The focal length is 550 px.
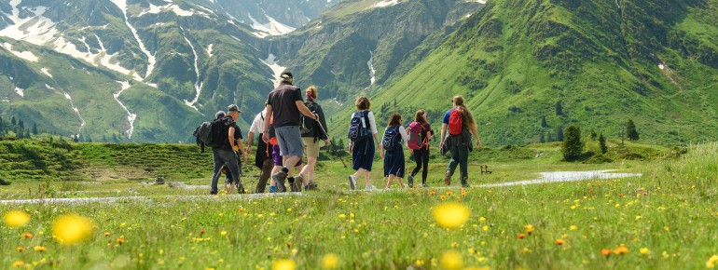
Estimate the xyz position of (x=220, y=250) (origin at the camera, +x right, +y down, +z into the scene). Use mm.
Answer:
(-1233, 1034, 4914)

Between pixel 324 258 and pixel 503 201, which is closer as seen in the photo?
pixel 324 258

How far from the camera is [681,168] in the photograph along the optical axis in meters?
15.0

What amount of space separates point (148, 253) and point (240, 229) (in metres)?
1.97

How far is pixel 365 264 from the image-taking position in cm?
382

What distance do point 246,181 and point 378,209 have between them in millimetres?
55512

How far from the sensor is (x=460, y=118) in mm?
17125

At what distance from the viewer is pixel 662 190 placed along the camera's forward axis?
33.4ft

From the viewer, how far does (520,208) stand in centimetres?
802

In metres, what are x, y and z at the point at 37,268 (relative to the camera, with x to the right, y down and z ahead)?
(-2.33, 0.97, 4.00)

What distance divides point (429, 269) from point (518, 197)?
7119 millimetres

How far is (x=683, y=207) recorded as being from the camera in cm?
686

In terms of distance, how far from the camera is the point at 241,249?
4.90 metres

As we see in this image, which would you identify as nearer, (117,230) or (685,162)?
(117,230)

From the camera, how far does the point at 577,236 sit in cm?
501

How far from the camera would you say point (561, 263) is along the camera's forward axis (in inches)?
141

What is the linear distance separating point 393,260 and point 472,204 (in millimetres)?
5010

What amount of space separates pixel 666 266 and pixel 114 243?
496 centimetres

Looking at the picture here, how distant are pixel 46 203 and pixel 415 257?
1136cm

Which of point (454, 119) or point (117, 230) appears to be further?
point (454, 119)

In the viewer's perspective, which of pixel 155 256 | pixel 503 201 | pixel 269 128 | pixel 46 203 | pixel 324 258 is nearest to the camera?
pixel 324 258

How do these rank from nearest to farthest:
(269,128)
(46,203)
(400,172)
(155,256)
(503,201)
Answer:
(155,256)
(503,201)
(46,203)
(269,128)
(400,172)

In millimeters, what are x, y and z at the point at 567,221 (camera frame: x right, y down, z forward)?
(2369, 981, 6273)
